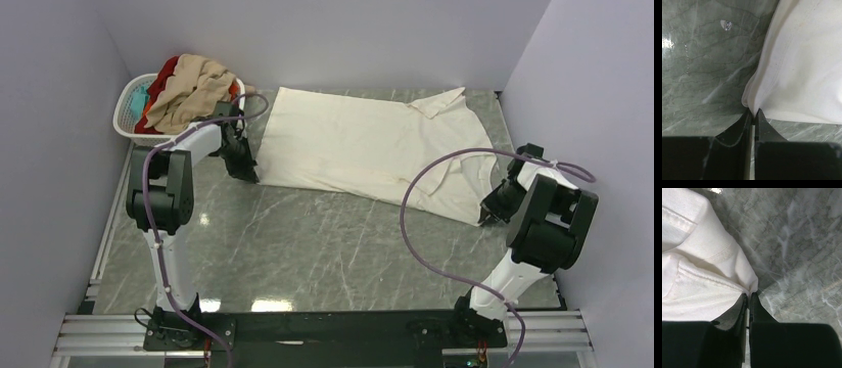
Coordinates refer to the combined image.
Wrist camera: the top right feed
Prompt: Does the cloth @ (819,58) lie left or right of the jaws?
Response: Right.

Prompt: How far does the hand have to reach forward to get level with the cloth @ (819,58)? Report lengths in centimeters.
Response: 3.2 centimeters.

